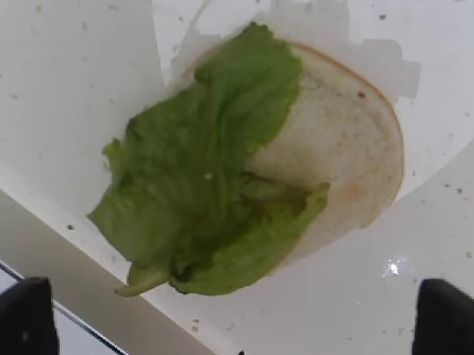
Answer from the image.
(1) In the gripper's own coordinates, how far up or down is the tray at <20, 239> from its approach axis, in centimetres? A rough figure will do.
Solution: down by 3 centimetres
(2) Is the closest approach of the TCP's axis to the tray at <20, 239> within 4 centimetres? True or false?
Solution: false
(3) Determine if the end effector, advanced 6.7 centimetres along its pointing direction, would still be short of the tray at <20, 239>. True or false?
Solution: true
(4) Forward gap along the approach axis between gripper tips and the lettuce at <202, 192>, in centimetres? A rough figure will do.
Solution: 6 centimetres
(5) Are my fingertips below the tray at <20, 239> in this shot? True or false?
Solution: true
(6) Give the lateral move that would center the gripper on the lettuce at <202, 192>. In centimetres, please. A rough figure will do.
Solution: left by 1 centimetre
